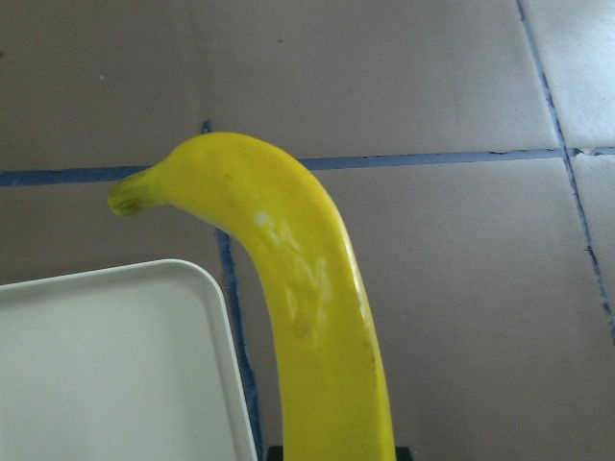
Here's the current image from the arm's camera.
Ranking the point at (218, 260) and the point at (281, 330) by distance from the camera, which comes out farther?
Answer:
The point at (218, 260)
How distant is the point at (218, 260) from the point at (233, 153) in cm?
Answer:
Approximately 20.0 cm
Which object, the point at (110, 36) or the point at (287, 305), has more distance to the camera?
Answer:
The point at (110, 36)
In this photo, does the point at (369, 229) lie less than 80 cm from the point the shot was taken from? Yes or no?
Answer:
Yes
Distance from camera: which is greater, the point at (233, 153) or the point at (448, 292)?
Answer:
The point at (448, 292)
